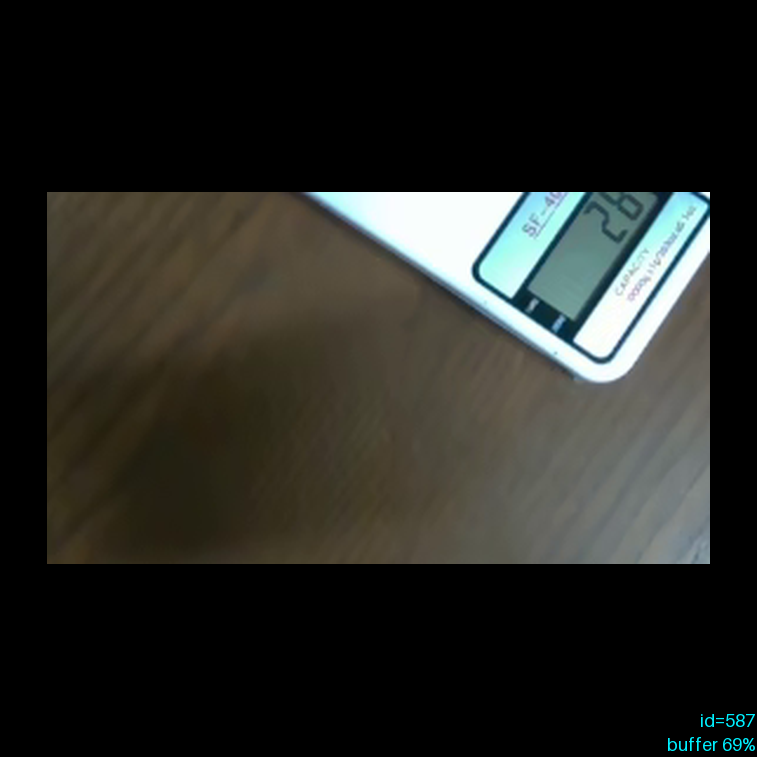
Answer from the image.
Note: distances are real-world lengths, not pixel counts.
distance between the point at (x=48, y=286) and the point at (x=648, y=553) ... 244 millimetres
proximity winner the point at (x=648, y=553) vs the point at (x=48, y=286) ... the point at (x=648, y=553)
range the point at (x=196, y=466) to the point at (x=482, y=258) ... 128 millimetres
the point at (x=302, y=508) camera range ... 274 millimetres
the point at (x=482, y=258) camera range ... 254 millimetres
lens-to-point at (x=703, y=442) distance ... 254 millimetres
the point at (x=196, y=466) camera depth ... 283 millimetres
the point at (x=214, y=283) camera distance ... 292 millimetres
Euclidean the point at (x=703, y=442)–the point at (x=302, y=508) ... 140 millimetres
